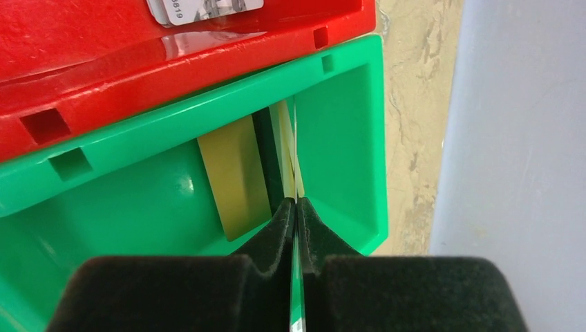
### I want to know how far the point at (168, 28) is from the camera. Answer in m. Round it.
It's about 0.14 metres away.

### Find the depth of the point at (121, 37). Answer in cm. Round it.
About 13 centimetres.

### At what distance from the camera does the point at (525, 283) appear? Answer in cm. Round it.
Around 39 centimetres.

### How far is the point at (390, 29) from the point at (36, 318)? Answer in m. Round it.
Straight line: 0.29 metres.

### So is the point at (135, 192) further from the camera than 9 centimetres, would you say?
yes

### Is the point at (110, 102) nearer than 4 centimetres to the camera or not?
no

